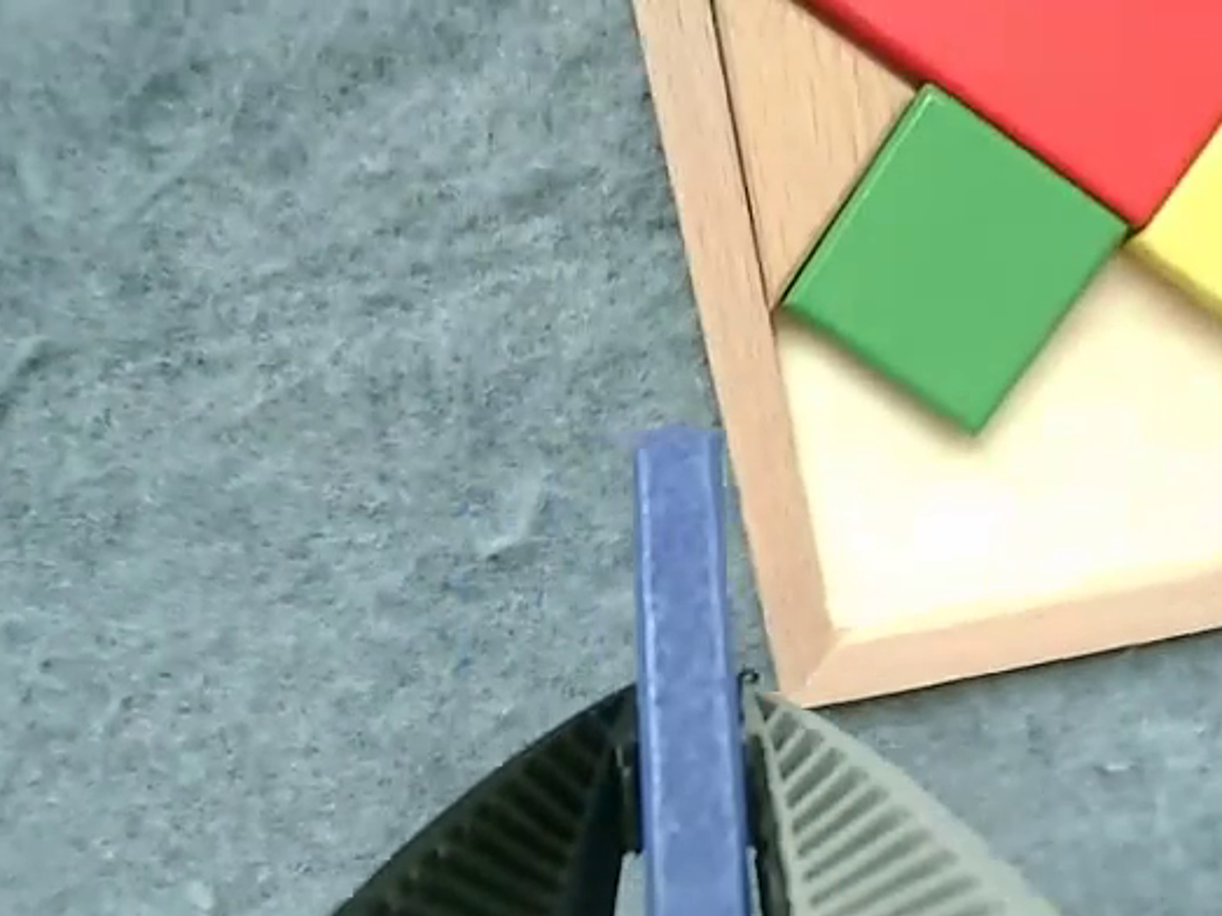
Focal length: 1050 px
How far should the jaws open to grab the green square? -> 3.4 centimeters
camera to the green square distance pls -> 14.9 centimeters
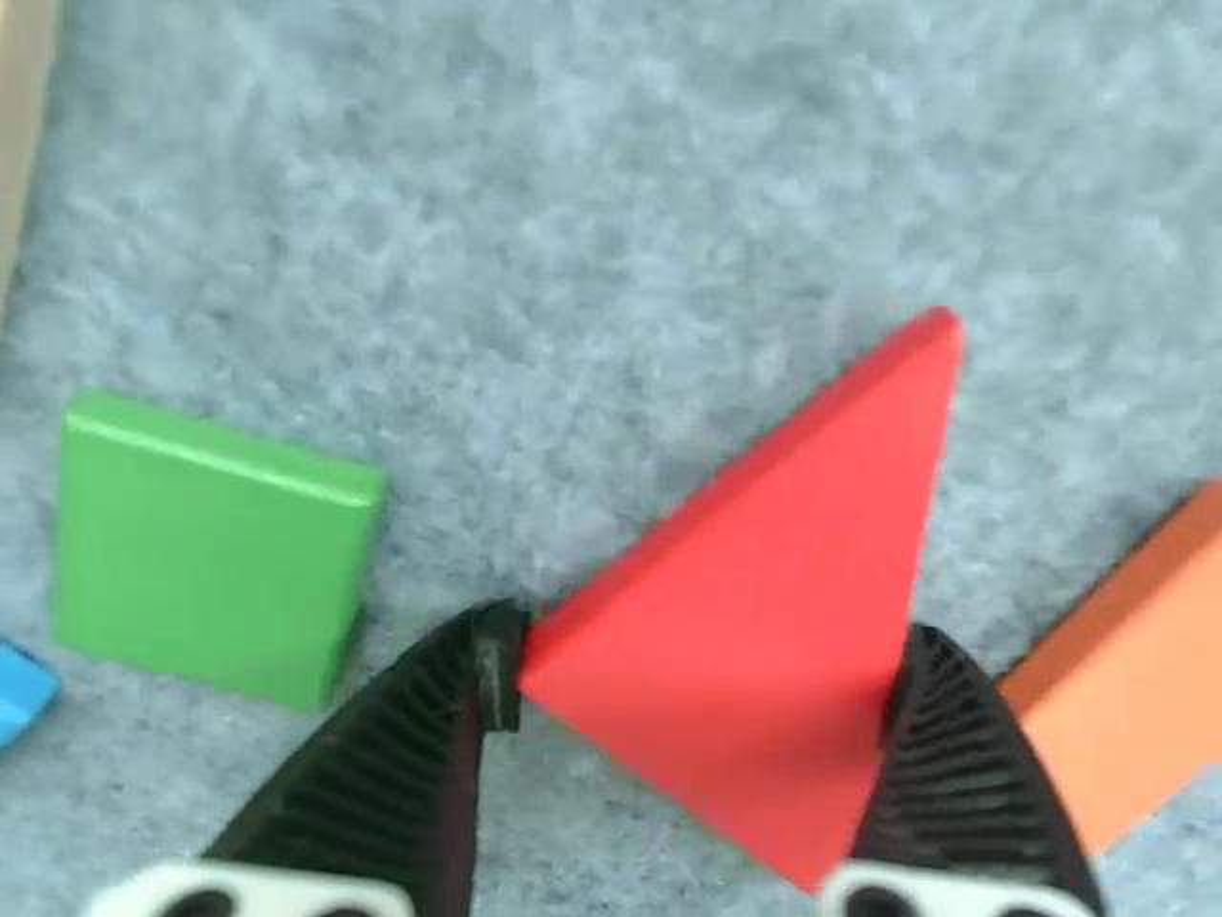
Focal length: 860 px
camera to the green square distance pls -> 11.7 centimeters
